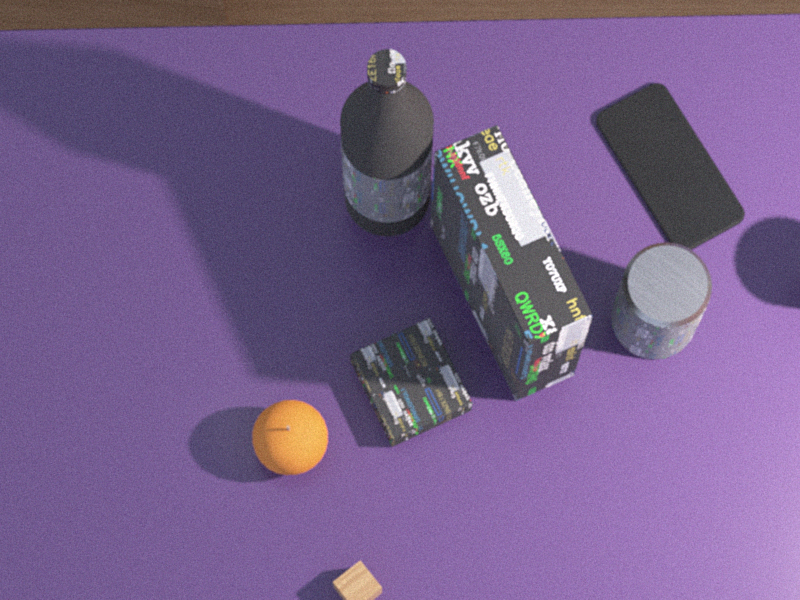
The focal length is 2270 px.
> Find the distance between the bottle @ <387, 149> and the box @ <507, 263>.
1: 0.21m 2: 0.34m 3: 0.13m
3
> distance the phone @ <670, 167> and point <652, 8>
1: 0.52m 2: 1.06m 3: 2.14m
2
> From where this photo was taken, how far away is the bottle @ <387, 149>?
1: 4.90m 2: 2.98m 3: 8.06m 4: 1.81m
4
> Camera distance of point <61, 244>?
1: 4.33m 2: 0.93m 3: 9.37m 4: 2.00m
4
